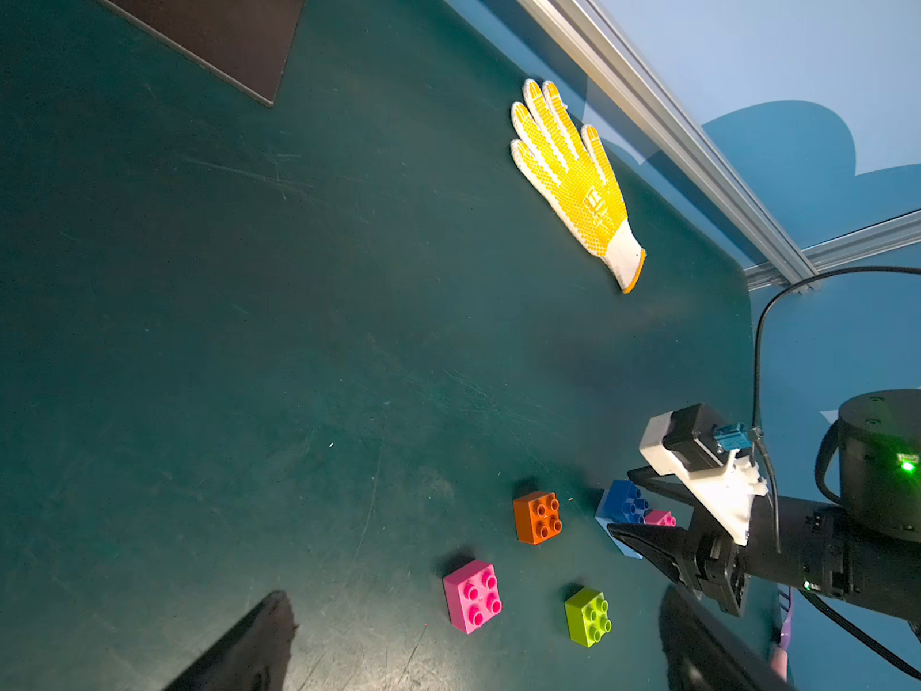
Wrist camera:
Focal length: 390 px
I'm about to grab the orange brick at (535,507). How wide is it?
[a] 4 cm [b] 5 cm
[a]
Depth-wise, the pink brick at (469,584) or the lime green brick at (588,622): which comes first?
[a] the pink brick [b] the lime green brick
[a]
How about the pink brick at (469,584), does it exceed 6 cm across?
[a] Yes [b] No
[b]
